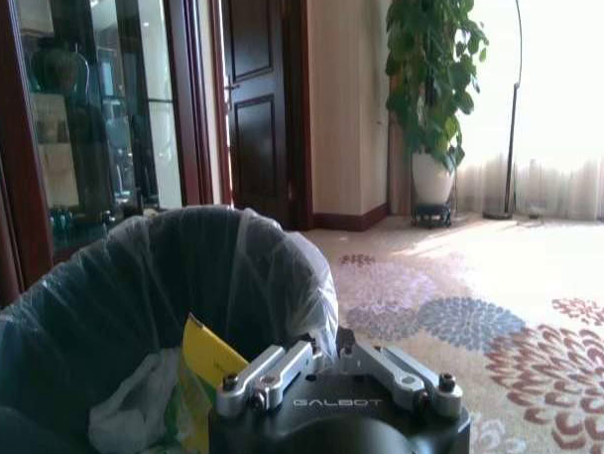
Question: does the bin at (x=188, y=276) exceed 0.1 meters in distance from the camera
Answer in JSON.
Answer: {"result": true}

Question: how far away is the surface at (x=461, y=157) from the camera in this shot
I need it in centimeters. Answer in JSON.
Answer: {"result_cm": 227.9}

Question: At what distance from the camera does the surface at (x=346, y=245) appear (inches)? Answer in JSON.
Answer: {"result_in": 82.8}

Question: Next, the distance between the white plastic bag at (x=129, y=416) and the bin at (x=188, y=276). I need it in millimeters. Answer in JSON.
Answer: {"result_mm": 81}

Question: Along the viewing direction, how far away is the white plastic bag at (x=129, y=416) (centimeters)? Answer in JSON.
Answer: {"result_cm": 21.8}

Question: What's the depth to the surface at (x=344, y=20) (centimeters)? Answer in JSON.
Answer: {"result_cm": 229.3}

